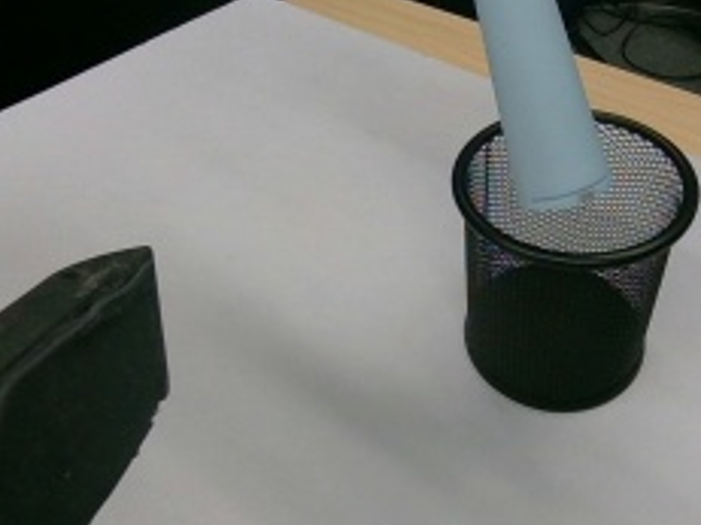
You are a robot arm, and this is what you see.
In this image, the depth of the cup @ (572, 304) is roughly 231 millimetres.
From the viewpoint of this photo, pixel (44, 380) is 67 millimetres away.
Pixel (435, 74) has a depth from the camera of 477 millimetres.
